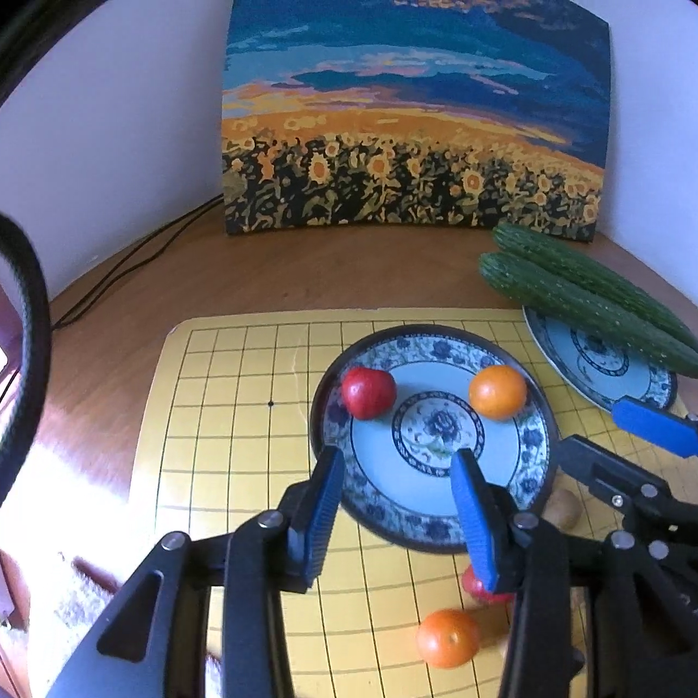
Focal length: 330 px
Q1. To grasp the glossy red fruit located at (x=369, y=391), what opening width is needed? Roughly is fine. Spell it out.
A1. three centimetres

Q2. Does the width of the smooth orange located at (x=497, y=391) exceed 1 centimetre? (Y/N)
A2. Y

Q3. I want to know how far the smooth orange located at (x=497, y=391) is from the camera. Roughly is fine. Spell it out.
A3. eighteen centimetres

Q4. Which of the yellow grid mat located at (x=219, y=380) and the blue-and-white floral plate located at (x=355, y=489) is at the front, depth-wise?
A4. the blue-and-white floral plate

